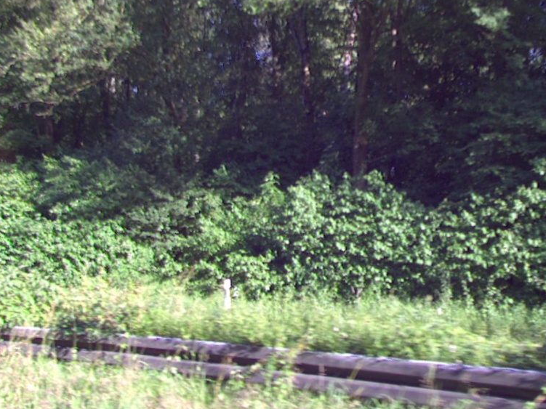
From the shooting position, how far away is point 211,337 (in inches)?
250

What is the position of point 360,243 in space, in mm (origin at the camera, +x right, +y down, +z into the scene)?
(2246, 980, 18501)

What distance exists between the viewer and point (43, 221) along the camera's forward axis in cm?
3058

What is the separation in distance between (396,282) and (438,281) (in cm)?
119

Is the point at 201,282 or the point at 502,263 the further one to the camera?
the point at 201,282

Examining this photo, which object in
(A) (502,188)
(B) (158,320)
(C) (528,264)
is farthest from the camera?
(A) (502,188)

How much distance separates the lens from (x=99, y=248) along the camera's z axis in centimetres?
2451

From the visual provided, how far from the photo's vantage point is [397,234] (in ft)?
58.5

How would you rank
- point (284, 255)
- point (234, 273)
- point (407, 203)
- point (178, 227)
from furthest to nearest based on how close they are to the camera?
point (178, 227) > point (234, 273) > point (284, 255) > point (407, 203)

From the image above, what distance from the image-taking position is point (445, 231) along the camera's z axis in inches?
691

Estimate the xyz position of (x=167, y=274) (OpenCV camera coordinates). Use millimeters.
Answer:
(-3317, 2182, 23108)

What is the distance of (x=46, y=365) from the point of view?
27.4 feet

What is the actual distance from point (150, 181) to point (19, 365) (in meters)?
16.5

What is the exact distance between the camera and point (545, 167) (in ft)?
50.8

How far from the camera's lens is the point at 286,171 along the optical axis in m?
24.9

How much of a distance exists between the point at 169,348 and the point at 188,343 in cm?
34

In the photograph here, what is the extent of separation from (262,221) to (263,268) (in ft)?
5.50

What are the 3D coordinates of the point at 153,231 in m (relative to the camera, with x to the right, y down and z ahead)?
(-4.01, 0.91, 24.68)

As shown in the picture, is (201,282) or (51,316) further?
(201,282)

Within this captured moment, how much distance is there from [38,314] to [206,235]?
43.1ft

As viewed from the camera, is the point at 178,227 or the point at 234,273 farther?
the point at 178,227

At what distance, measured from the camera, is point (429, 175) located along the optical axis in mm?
22018

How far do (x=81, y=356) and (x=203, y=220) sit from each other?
16.7 meters
